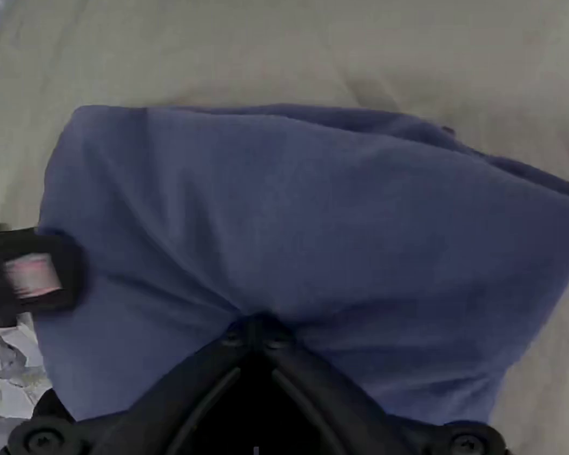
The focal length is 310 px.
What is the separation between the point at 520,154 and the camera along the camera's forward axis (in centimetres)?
10.0

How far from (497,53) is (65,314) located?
244mm

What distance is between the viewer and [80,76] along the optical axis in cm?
20.4

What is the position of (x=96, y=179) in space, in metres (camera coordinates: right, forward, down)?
(-0.090, 0.127, -0.021)

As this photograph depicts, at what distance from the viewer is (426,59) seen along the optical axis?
114mm

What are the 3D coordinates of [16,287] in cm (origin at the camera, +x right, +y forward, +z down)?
(-12.9, 11.1, 3.5)

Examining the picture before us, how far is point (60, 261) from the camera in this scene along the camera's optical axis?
0.408 ft

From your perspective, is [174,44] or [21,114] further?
[21,114]

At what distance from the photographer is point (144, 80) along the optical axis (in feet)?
0.57

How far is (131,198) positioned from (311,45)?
0.11 m

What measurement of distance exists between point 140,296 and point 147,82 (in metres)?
0.14

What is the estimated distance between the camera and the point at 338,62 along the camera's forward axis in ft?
0.42

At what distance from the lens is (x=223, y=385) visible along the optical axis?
7.1cm

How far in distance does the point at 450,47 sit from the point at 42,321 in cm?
24.9

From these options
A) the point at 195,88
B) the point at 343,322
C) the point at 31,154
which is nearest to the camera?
the point at 343,322

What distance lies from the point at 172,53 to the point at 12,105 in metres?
0.30

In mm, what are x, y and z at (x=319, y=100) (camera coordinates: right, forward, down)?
(17, 130, -57)

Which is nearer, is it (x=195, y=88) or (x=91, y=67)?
(x=195, y=88)

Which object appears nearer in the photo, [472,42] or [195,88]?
[472,42]

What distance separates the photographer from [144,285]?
4.82 inches

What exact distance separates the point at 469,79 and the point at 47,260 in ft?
0.70

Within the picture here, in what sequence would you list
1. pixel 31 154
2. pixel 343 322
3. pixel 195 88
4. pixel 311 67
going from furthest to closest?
1. pixel 31 154
2. pixel 195 88
3. pixel 311 67
4. pixel 343 322

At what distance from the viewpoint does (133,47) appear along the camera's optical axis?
0.592 feet
